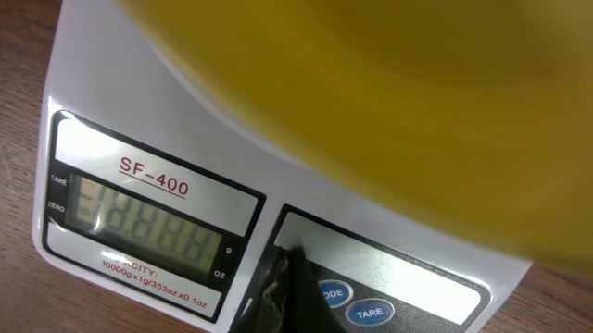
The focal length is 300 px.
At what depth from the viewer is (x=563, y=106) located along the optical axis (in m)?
0.084

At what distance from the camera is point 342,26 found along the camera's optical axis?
0.085 metres

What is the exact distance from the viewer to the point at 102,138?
3.54 inches

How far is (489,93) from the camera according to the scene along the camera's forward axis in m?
0.086

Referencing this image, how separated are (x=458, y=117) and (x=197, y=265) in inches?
3.67

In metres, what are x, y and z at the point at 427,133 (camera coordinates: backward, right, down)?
(-0.082, 0.036, -0.009)

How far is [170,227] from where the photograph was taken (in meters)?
0.097

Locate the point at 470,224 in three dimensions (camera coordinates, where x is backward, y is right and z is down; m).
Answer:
(-0.082, 0.048, 0.016)

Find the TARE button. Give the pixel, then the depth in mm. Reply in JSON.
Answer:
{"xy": [368, 313], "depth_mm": 97}

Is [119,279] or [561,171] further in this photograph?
[119,279]

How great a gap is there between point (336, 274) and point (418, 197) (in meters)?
0.035

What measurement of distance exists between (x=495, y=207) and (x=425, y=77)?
4.1 cm

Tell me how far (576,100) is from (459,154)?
0.038 meters

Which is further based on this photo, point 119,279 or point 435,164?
point 119,279

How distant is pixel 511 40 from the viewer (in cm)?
8.5

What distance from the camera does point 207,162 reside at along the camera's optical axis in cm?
8.8

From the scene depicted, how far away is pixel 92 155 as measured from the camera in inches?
3.63
